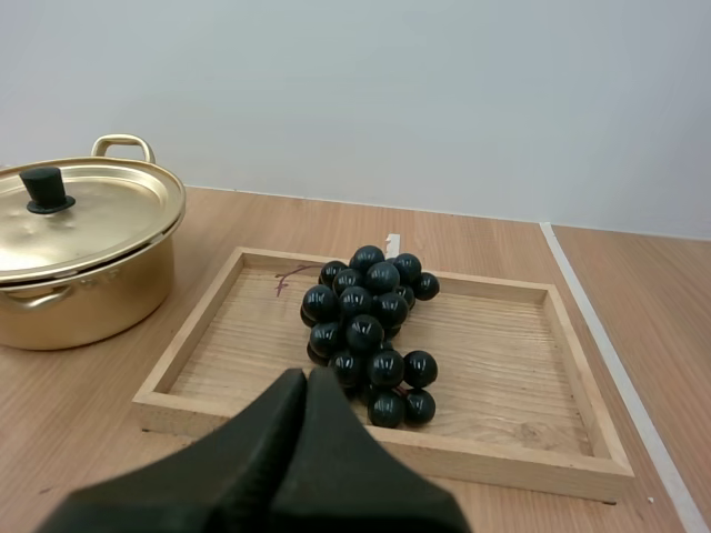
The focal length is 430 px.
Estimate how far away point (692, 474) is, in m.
0.239
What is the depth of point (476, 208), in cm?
47.6
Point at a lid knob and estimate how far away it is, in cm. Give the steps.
Location: (42, 182)
Edges: (43, 168), (52, 213)
Span in pixels = √((52 − 43)² + (213 − 168)²) = 46 px
Actual span ≈ 2.9 cm
Depth = focal length × actual span ÷ span in pixels = 430 × 2.9 ÷ 46 = 27.1 cm
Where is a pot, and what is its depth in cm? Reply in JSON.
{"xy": [87, 247], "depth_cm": 26.4}
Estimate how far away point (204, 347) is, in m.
0.285
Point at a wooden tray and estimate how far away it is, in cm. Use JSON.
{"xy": [522, 421], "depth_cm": 25.3}
